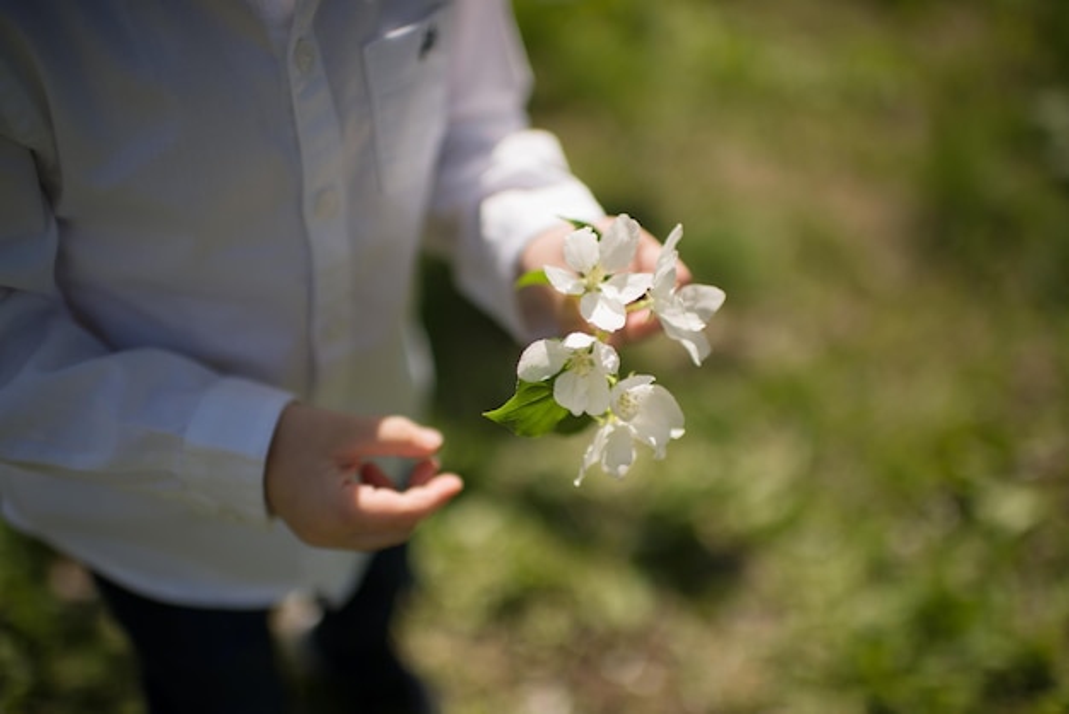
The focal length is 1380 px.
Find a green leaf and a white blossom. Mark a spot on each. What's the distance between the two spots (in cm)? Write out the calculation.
Green leaf: pixel (535, 412), depth ≈ 57.1 cm
White blossom: pixel (682, 303), depth ≈ 56.3 cm
Gap across the image ≈ 7.5 cm
Depth gap = 57.1 − 56.3 = 0.8 cm
Total distance = √(gap across the image² + depth gap²) = √(7.5² + 0.8²) = 7.5 cm
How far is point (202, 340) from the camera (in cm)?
69.3
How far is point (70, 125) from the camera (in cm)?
59.9
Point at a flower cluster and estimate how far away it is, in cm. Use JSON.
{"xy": [595, 362], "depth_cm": 54.1}
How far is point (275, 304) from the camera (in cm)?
69.5
